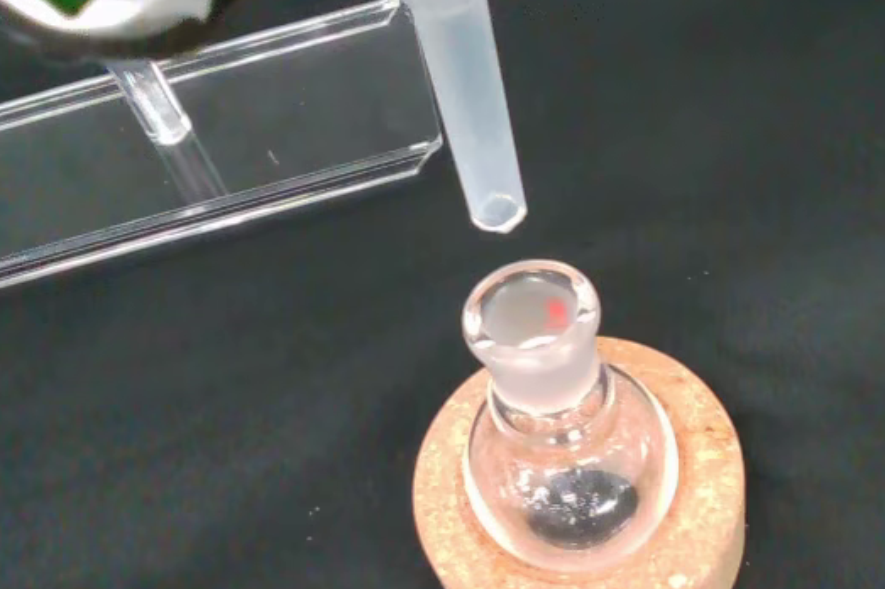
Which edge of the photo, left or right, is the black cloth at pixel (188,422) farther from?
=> right
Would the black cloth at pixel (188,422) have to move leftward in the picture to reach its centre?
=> no
